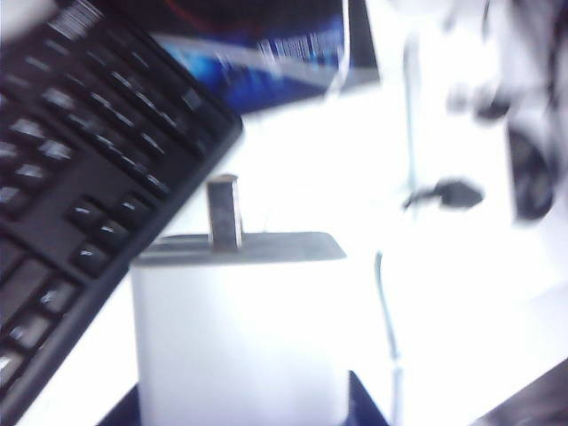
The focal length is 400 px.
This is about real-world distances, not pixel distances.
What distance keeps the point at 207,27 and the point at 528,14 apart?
0.37m

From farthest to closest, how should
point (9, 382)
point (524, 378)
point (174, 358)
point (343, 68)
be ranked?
point (524, 378) > point (343, 68) > point (9, 382) > point (174, 358)

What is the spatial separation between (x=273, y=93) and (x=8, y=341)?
249mm

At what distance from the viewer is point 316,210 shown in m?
0.34

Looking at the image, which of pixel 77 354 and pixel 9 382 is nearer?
pixel 9 382

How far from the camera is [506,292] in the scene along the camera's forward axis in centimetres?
41.0

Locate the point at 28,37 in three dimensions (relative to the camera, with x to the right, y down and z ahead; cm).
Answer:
(-16.2, -10.9, 24.9)

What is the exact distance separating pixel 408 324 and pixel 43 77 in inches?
13.32

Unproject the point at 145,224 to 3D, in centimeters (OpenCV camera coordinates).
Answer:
(-9.7, 0.7, 26.8)

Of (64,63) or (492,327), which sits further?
(492,327)

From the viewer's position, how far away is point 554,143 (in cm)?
44.1

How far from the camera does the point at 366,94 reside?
1.216 feet

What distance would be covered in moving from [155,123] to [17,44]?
0.300ft

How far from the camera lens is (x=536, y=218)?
429mm

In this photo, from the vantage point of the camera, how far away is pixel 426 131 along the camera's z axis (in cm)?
36.2

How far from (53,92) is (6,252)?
101 millimetres

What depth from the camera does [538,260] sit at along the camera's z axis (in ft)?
1.41

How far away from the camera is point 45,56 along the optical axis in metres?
0.25

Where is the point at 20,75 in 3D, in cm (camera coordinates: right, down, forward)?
(-16.5, -8.4, 24.6)

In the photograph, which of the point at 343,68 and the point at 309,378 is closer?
the point at 309,378

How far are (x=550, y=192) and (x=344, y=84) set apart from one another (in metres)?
0.26

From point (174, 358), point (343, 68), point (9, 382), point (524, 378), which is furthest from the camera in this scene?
point (524, 378)

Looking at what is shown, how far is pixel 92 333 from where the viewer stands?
0.27m
